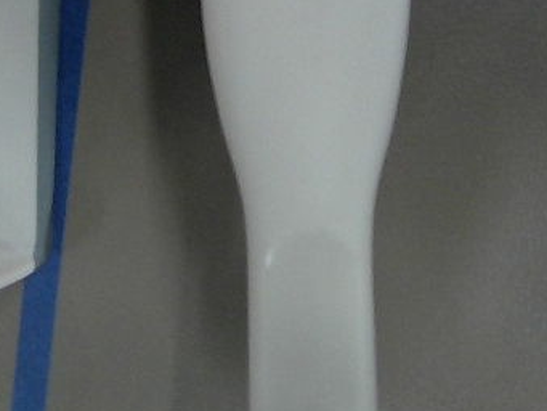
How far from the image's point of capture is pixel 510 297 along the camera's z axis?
0.638 feet

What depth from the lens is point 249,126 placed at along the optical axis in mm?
123

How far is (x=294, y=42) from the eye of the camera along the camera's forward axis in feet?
0.39

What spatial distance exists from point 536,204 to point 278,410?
95 millimetres

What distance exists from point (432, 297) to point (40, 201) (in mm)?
107

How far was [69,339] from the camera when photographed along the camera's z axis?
0.690 ft

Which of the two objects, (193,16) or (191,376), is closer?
(193,16)

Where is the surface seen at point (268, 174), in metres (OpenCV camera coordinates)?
(-0.001, -0.005, 0.123)

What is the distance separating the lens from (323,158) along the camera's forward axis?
12.2cm

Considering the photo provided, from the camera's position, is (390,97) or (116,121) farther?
(116,121)

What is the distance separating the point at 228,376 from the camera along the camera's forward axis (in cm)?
20.9

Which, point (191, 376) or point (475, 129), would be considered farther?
point (191, 376)

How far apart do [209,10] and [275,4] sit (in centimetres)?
1.3

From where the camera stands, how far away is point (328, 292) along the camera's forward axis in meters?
0.12

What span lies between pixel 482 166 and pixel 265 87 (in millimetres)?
84

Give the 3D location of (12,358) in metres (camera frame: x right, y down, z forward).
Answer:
(-0.074, 0.043, 0.214)

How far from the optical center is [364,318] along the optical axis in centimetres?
12.6

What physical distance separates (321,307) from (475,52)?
8.6 centimetres

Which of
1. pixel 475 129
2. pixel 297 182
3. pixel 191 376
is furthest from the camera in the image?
pixel 191 376

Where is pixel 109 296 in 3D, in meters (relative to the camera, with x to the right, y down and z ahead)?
(-0.045, 0.025, 0.205)

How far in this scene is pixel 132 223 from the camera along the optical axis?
19.9 cm

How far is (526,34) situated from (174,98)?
3.46 inches

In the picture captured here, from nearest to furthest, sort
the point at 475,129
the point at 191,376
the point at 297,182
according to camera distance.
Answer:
the point at 297,182 → the point at 475,129 → the point at 191,376
